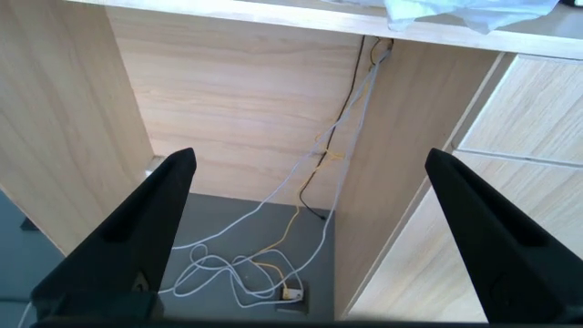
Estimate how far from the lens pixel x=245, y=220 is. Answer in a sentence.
As far as I can tell, pixel x=245, y=220 is 1.250 m from the camera.

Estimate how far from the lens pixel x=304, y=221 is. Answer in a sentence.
As far as I can tell, pixel x=304, y=221 is 1.253 m from the camera.

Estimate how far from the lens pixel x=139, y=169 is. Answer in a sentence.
As far as I can tell, pixel x=139, y=169 is 1.065 m from the camera.

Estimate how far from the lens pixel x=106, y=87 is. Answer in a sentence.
As far as I can tell, pixel x=106, y=87 is 0.834 m from the camera.

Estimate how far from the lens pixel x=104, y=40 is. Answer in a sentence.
As far as I can tell, pixel x=104, y=40 is 0.801 m from the camera.

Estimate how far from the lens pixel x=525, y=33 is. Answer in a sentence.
As far as I can tell, pixel x=525, y=33 is 0.291 m from the camera.

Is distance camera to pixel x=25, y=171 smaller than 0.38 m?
no

